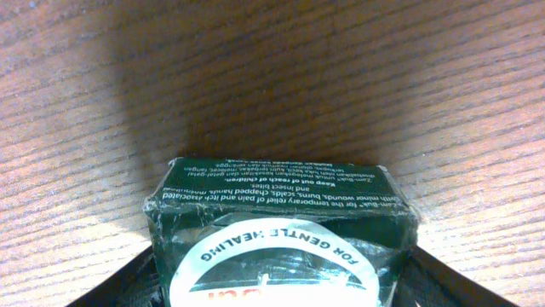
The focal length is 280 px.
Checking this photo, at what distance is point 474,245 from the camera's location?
0.318ft

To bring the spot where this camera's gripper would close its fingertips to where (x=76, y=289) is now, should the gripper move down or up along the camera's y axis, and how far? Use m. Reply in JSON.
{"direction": "down", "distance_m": 0.019}

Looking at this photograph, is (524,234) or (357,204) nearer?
(357,204)

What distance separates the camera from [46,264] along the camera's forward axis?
102mm

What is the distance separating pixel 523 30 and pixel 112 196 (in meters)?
0.126

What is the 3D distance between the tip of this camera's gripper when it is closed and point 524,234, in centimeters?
8.9

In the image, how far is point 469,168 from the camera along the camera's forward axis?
3.35 inches

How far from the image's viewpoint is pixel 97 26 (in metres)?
0.069

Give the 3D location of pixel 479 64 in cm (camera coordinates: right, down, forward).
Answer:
(5.6, -2.3, 7.3)

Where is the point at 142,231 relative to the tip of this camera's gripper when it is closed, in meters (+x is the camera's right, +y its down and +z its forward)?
(-0.044, -0.007, 0.001)

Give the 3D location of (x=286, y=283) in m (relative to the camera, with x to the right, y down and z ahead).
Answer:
(0.004, 0.030, 0.064)

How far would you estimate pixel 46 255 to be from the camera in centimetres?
10.0

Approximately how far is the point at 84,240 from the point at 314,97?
3.67 inches

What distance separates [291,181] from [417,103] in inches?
1.66

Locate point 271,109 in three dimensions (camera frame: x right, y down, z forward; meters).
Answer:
(0.000, -0.012, 0.078)

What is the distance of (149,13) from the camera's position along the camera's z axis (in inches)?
2.68

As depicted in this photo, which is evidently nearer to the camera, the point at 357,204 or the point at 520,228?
the point at 357,204

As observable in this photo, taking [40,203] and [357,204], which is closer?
[357,204]

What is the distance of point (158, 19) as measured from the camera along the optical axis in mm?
69

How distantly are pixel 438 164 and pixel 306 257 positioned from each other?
53mm

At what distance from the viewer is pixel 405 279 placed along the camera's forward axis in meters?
0.067

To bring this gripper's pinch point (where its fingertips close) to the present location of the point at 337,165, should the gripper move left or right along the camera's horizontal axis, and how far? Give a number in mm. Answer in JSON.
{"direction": "right", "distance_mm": 20}

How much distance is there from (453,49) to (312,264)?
6.5cm

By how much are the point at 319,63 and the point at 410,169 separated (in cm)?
4.4

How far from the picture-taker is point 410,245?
64 millimetres
